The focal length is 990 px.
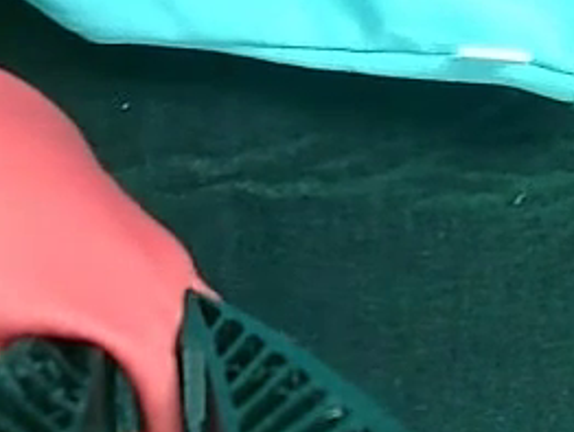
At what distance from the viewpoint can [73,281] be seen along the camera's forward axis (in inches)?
5.00

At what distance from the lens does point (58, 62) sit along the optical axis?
0.226 metres

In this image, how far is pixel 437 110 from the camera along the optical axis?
0.800 ft

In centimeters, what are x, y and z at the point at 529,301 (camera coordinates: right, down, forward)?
(6.0, 2.1, 25.7)

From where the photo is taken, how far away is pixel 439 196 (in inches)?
9.76

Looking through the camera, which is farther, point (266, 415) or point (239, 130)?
point (239, 130)

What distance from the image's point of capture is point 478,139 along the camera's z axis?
0.247 meters

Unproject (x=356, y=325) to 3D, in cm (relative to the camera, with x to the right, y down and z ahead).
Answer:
(1.7, 2.7, 25.0)

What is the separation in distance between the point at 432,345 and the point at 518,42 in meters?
0.082

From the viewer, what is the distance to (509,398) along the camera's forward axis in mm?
261

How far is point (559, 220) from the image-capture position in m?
0.255

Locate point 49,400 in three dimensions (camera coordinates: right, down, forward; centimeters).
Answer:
(-2.5, 2.0, 10.7)

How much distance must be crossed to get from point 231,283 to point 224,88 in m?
0.047

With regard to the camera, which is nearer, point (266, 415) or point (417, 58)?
point (266, 415)

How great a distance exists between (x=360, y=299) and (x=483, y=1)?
0.260ft

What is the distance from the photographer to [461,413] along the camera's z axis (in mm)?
259

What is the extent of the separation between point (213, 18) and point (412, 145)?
6.5 centimetres

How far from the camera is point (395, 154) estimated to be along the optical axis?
0.244m

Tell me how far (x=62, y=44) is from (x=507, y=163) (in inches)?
4.39

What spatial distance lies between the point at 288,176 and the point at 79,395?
0.136 metres
